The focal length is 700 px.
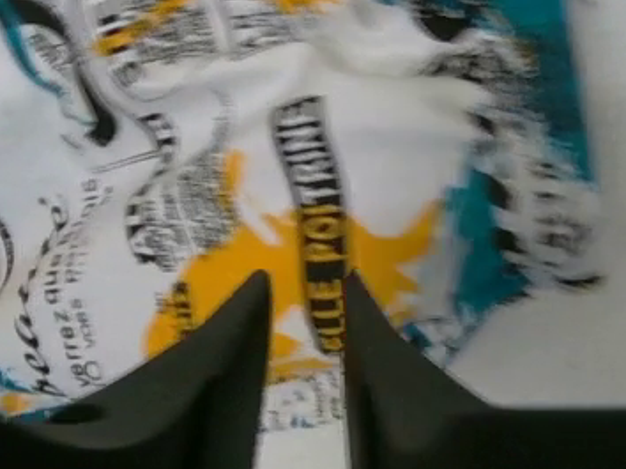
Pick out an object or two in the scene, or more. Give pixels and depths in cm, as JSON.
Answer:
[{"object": "shorts", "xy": [121, 126], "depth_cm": 28.1}]

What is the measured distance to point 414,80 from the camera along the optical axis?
22.2 centimetres

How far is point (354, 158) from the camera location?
0.747 feet

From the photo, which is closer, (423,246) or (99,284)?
(423,246)

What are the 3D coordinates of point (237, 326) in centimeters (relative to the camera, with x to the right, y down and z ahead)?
(-1.3, 1.6, 12.1)

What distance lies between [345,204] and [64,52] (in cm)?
13.3

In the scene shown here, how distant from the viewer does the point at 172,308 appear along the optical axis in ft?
0.905

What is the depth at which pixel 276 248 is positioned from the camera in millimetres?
247

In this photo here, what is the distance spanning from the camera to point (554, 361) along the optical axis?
1.002 feet

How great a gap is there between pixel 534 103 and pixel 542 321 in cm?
12.2

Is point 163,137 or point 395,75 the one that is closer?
point 395,75

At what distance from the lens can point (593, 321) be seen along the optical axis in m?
0.293

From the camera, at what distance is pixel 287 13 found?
24.1cm

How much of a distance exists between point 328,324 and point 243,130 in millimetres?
75

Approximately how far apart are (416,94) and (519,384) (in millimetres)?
160

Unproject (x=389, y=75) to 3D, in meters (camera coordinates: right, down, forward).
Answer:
(0.025, -0.052, 0.226)

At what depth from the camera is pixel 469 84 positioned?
0.216 meters

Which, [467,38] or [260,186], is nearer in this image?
[467,38]
